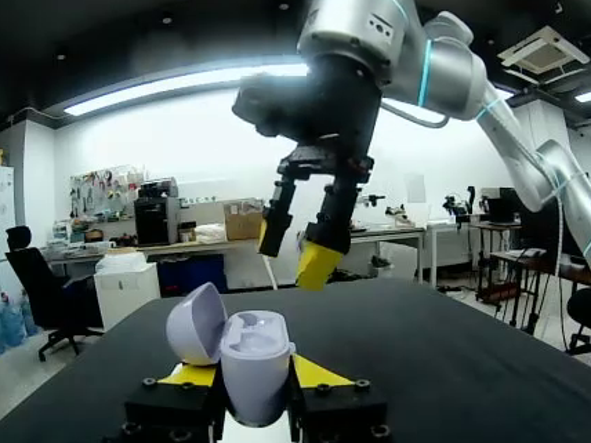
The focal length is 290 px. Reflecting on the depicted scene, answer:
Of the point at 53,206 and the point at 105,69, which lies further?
the point at 53,206

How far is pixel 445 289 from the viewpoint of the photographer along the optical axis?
9.734 feet

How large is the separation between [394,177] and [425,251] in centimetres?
93.4

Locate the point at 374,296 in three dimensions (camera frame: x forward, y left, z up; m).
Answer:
(0.610, -0.177, -0.160)

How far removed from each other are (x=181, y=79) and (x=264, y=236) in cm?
293.3

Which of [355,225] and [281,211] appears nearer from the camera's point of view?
[281,211]

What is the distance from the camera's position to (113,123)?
9.842 ft

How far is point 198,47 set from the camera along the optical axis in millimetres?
2721

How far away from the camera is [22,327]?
5.614ft

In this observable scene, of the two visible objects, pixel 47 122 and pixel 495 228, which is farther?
pixel 47 122

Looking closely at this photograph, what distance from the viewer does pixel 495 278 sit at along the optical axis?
9.307 ft

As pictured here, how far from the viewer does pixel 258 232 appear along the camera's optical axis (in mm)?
2559

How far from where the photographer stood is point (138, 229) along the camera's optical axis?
8.319 feet

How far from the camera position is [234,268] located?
3.121 meters

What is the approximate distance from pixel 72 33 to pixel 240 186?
2753 mm

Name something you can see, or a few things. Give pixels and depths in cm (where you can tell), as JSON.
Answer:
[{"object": "lid", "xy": [191, 322]}, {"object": "case", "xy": [256, 367], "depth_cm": 10.1}]

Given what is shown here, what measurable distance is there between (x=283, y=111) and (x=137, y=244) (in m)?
2.868

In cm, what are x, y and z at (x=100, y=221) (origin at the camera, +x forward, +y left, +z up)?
(290.6, 230.3, 4.4)
